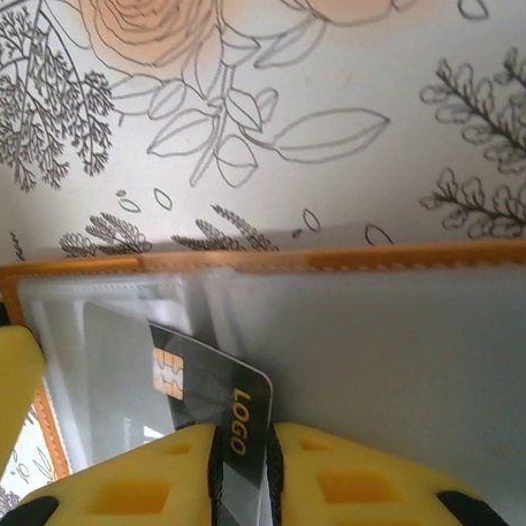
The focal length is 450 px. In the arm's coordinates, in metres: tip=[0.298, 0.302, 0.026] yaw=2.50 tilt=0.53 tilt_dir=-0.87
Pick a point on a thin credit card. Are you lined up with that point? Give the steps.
Thin credit card: pixel (211, 388)
Where the gripper would land: (253, 433)
Offset right in the picture ≈ -0.011 m
Offset up in the picture ≈ 0.007 m
Picture right, in the arm's axes = (cos(yaw), sin(yaw)) = (cos(2.50), sin(2.50)) = (-0.801, 0.598)
Picture up, in the arm's axes = (-sin(yaw), cos(yaw)) = (-0.598, -0.801)
Move = offset right · picture right + offset up · picture up = -0.011 · (-0.801, 0.598) + 0.007 · (-0.598, -0.801) = (0.005, -0.012) m
New position = tip + move = (0.298, 0.302) + (0.005, -0.012) = (0.303, 0.290) m
Length of the move = √(0.005² + (-0.012)²) = 0.013 m
Lined up (within 0.02 m)? 0.013 < 0.02, so yes
